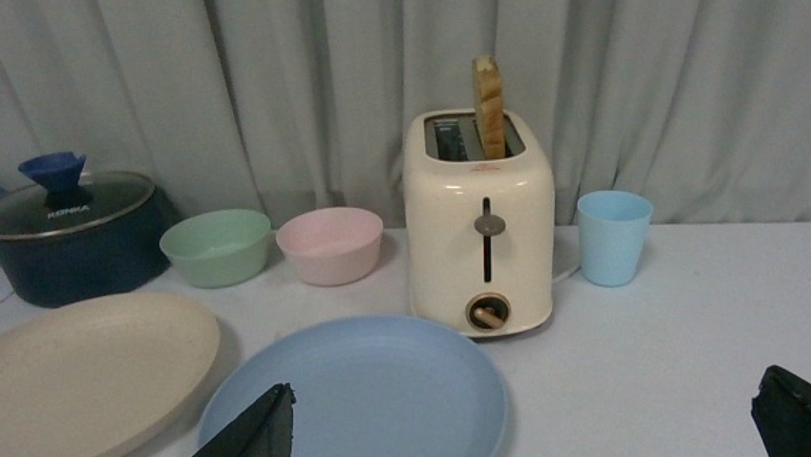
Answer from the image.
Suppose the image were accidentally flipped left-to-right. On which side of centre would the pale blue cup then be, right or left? Left.
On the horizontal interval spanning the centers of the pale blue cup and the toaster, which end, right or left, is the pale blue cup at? Right.
